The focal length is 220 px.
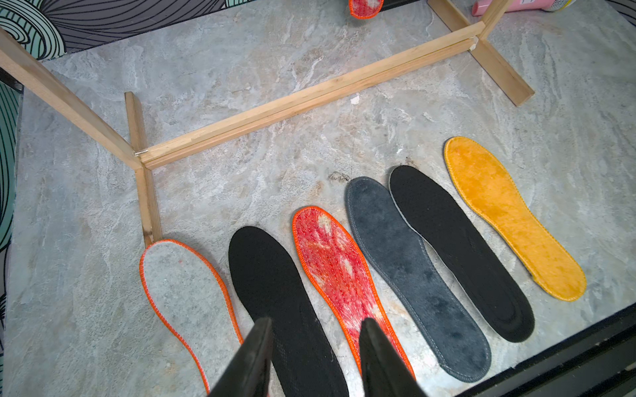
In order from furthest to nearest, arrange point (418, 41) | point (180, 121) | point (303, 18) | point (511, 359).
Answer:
point (303, 18), point (418, 41), point (180, 121), point (511, 359)

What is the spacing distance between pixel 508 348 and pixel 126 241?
1.647 ft

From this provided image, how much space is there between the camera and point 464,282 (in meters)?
0.275

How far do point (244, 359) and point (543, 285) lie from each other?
369 mm

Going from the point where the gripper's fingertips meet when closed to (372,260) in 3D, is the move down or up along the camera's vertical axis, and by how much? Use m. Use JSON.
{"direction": "down", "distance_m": 0.021}

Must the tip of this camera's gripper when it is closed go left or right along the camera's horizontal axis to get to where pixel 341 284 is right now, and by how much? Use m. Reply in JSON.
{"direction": "right", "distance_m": 0.034}

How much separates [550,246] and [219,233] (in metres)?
0.439

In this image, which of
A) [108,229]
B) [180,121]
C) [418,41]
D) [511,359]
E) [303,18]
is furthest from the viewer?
[303,18]

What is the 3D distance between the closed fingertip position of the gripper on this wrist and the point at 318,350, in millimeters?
194

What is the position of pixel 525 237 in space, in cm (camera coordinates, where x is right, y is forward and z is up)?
(27.6, 29.0, -4.2)

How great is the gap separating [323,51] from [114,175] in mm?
403

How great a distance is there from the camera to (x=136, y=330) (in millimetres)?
275

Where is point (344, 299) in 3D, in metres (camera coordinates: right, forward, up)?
(0.038, 0.274, -0.112)

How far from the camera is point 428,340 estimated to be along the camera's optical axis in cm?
26.0

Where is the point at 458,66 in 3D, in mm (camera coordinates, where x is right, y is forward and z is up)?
(257, 394, 226)

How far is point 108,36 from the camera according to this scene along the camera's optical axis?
45.0cm

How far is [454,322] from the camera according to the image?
0.262m

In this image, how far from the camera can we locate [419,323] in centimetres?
26.5

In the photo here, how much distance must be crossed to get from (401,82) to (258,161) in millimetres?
277

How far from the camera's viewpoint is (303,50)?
0.418 m

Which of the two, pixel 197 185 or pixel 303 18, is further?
pixel 303 18

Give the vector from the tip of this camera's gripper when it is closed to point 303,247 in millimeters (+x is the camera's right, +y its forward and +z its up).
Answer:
(-14, 199, -6)

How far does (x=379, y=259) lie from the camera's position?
288 millimetres

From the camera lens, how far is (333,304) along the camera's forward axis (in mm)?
272

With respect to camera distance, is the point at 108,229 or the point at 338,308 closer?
the point at 338,308

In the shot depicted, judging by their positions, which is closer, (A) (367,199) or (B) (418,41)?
(A) (367,199)

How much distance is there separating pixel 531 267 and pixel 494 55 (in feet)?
1.049
